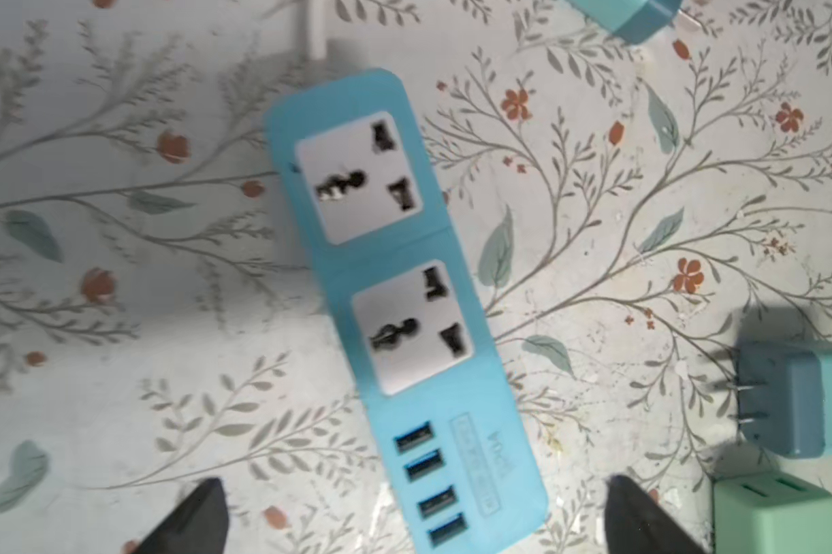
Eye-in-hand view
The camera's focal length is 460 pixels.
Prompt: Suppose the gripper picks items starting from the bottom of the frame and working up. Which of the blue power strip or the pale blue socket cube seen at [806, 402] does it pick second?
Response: the blue power strip

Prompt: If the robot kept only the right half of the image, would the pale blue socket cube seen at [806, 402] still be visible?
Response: yes

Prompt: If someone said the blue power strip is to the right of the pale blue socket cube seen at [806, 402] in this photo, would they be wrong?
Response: yes

